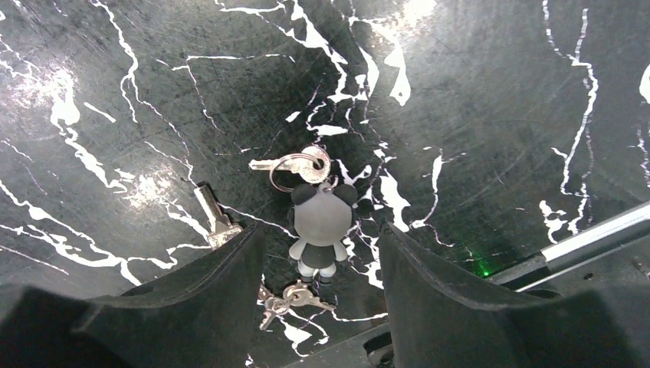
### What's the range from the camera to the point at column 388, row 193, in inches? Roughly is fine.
6

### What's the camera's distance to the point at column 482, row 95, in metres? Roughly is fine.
0.14

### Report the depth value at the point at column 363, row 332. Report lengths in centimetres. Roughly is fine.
22

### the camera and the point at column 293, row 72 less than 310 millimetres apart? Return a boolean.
true

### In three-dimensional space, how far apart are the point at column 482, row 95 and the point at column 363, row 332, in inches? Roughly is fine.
6

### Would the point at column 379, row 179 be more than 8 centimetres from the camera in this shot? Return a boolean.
true

